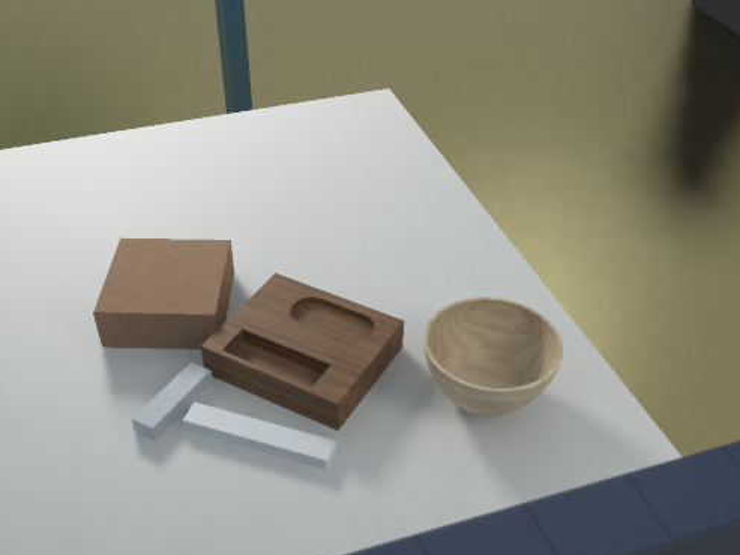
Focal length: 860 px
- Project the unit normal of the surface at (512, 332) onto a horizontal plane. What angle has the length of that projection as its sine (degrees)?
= 68
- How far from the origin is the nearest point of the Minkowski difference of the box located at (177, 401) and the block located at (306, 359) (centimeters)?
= 0.7
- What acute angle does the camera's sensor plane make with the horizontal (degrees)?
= 51
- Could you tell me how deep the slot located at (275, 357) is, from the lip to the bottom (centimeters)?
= 1.6
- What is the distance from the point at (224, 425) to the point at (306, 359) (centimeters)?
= 10.3
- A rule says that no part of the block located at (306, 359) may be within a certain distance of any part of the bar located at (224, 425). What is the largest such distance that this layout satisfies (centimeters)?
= 2.3
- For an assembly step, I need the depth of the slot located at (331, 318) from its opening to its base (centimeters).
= 0.8
